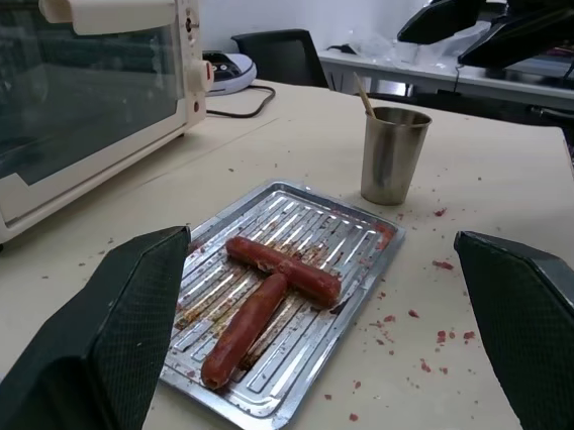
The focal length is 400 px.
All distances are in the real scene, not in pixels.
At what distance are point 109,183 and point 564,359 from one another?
1.356 feet

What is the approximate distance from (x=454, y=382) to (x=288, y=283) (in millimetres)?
118

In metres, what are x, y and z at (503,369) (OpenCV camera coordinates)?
(0.044, 0.032, 0.079)

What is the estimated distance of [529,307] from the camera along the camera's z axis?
2.80 inches

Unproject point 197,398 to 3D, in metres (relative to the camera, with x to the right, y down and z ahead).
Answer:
(-0.044, 0.090, 0.193)

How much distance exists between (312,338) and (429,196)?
0.806 feet

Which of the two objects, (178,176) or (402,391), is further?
(178,176)

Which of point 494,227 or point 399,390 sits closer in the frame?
point 399,390

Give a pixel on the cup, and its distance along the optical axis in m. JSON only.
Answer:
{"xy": [391, 155], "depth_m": 0.368}

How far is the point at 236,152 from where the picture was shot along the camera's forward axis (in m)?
0.49

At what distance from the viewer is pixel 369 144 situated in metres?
0.38

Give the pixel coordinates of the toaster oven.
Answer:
(74, 87)

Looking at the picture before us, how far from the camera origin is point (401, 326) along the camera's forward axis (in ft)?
0.82

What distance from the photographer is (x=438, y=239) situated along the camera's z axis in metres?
0.34

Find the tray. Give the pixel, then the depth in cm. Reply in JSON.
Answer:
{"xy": [285, 308], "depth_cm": 25.7}

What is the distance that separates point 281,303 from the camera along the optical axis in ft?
0.86

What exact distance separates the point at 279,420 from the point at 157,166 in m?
0.33

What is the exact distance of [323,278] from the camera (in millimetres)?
262

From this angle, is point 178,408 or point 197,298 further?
point 197,298

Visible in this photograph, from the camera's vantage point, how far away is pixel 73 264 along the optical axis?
285 millimetres
